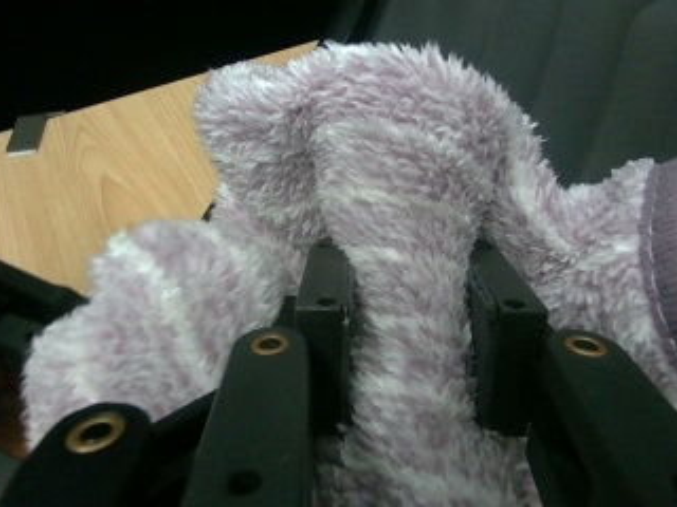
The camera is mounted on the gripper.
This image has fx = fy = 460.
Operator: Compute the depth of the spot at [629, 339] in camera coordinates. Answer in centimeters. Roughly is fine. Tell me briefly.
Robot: The distance from the camera to the spot at [629, 339] is 10 cm.
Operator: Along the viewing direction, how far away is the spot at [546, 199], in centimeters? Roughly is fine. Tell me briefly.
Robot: Along the camera's viewing axis, the spot at [546, 199] is 12 cm out.
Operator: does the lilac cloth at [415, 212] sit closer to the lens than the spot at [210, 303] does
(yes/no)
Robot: Yes.
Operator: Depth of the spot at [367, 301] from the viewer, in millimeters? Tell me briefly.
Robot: The range from the camera to the spot at [367, 301] is 94 mm.
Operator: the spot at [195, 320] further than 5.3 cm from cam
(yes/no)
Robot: Yes.
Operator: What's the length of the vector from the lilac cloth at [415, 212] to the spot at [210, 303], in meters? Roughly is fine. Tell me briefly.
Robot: The estimated distance from the spot at [210, 303] to the lilac cloth at [415, 212] is 0.06 m.
